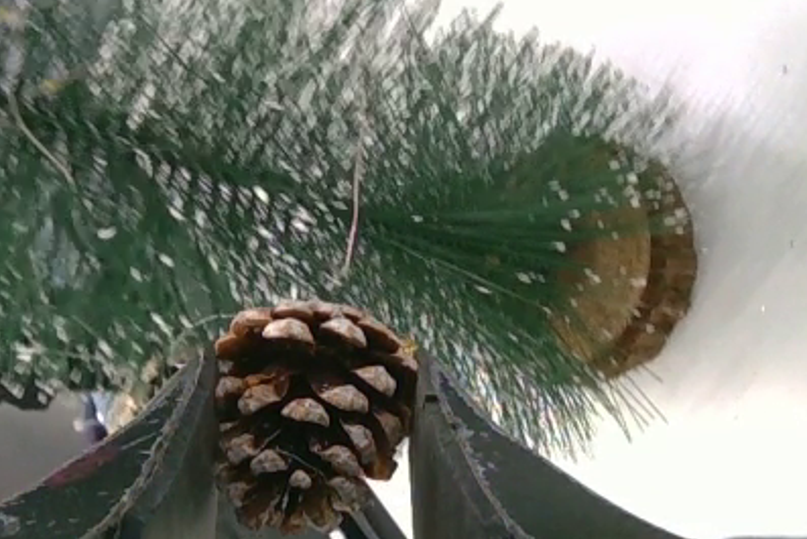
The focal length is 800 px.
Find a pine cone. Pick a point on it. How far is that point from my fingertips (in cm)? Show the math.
Where the fingertips would meet: pixel (321, 373), depth ≈ 14.9 cm
Pine cone: pixel (316, 385), depth ≈ 13.1 cm
Forward = object depth − fingertip depth = 13.1 − 14.9 = -1.8 cm
Right of the fingertips ≈ 0.0 cm
Down from the fingertips ≈ 0.0 cm
Total distance = √(forward² + right² + down²) = √((-1.8)² + 0.0² + 0.0²) = 1.8 cm
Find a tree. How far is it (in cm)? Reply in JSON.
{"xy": [145, 125], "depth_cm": 17.7}
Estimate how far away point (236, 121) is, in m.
0.183
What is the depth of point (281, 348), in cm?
13.2
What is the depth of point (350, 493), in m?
0.131
